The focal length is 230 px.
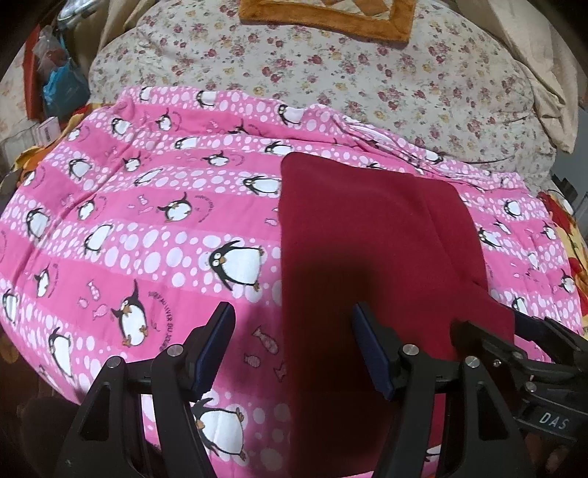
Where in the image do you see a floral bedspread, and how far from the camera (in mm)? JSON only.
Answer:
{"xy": [330, 74], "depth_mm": 381}

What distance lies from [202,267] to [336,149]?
0.338m

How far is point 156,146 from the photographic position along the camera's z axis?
1.230 feet

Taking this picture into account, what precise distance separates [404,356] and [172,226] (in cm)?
24.2

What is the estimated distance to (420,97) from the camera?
38.7 centimetres

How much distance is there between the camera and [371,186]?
0.189m

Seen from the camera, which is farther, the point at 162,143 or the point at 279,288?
the point at 162,143

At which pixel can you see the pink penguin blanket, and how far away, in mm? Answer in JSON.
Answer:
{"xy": [146, 228], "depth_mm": 219}

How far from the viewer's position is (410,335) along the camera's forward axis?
119 mm

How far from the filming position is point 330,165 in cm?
21.1

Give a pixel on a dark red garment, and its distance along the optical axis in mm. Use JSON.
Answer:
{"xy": [371, 235], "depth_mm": 157}

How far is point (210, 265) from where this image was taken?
19.9 centimetres

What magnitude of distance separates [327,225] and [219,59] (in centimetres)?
52.1

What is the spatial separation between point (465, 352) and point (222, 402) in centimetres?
17.4

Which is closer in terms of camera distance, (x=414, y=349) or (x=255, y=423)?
(x=414, y=349)

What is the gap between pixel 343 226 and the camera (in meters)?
0.160

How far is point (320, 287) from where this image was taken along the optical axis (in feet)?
0.448

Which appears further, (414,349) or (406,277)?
(406,277)

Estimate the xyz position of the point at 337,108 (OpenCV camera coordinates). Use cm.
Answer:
(8.8, -28.1, 39.2)

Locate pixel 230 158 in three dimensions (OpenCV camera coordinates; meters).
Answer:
(-0.107, -0.149, 0.350)
